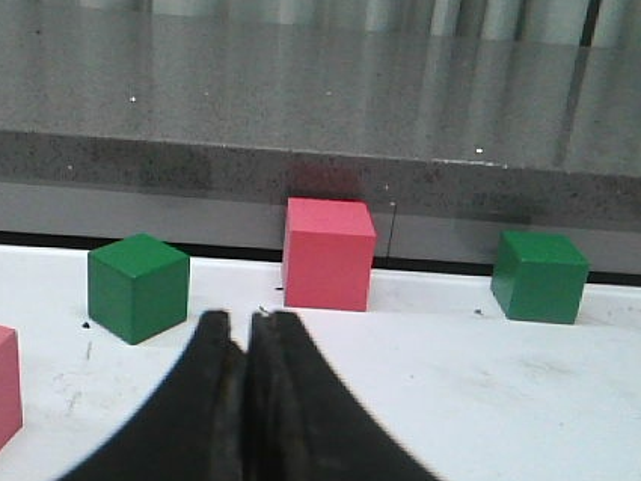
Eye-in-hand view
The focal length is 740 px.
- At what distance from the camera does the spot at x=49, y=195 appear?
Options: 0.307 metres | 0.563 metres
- 0.563 metres
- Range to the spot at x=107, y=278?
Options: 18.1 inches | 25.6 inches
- 18.1 inches
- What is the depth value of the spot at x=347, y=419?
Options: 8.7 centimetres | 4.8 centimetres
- 8.7 centimetres
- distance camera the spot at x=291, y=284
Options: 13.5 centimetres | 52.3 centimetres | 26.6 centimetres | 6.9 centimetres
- 52.3 centimetres
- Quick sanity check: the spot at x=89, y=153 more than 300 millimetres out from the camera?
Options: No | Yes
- Yes
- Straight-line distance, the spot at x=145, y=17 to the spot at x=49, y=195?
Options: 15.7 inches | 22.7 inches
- 22.7 inches
